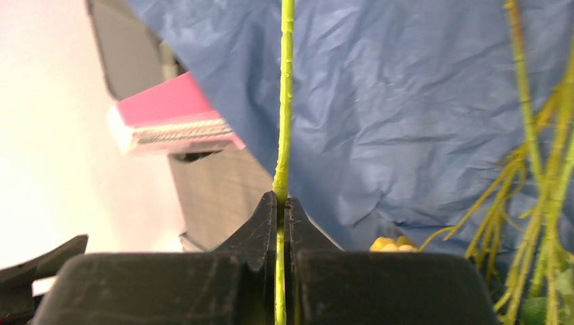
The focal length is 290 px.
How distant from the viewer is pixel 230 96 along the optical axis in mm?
273

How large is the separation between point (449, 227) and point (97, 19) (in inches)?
24.63

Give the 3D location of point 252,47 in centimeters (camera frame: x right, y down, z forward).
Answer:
(-3.4, -10.9, 27.4)

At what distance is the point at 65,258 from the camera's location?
0.376 m

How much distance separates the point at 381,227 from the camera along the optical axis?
1.029ft

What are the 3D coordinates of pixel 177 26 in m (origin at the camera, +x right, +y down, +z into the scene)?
(-0.103, -0.127, 0.270)

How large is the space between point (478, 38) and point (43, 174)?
842mm

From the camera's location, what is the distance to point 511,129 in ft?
0.687

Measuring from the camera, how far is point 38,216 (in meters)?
0.666

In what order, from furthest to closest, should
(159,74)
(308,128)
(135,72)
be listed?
(135,72) → (159,74) → (308,128)

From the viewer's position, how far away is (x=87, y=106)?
70.7cm

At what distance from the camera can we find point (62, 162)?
685 millimetres

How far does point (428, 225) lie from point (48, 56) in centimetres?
82.3

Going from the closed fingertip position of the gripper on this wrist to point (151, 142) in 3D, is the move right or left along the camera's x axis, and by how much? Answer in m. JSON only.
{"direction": "left", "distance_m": 0.128}

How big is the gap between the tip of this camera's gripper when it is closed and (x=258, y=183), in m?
0.341

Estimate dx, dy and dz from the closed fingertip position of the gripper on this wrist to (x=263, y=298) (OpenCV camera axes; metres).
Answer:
(-0.002, 0.009, -0.095)

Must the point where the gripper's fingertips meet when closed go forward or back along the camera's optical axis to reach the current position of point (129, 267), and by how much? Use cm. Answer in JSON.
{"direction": "back", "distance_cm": 11.7}

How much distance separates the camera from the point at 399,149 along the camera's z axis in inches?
10.91

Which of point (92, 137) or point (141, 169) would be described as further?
point (141, 169)

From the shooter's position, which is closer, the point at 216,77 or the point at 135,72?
the point at 216,77

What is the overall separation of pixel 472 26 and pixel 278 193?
0.627ft

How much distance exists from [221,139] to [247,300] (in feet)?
1.007

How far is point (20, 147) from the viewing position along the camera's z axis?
633mm

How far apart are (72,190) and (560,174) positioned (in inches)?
34.43

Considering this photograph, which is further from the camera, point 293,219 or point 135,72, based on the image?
point 135,72

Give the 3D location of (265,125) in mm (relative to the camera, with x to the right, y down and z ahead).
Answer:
(-23, -37, 288)

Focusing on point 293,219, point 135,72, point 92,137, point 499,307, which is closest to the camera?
point 293,219
